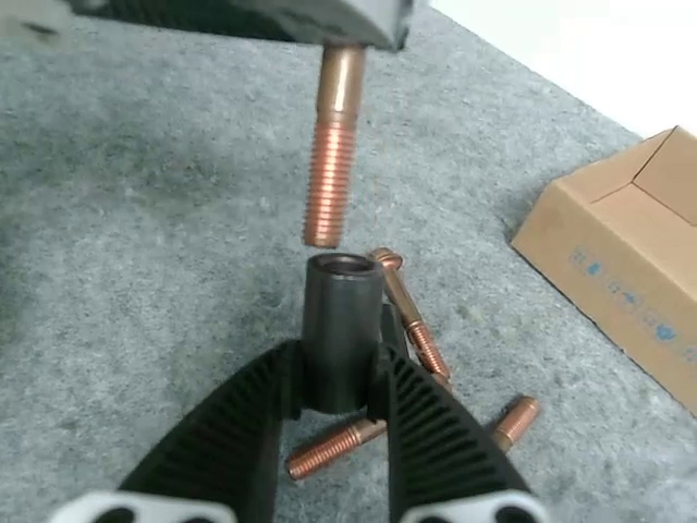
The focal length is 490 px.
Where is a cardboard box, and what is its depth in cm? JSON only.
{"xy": [608, 231], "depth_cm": 23.9}
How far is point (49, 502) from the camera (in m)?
0.16
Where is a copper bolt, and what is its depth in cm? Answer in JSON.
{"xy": [340, 89], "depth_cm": 10.2}
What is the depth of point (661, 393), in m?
0.24
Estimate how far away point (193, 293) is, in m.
0.23
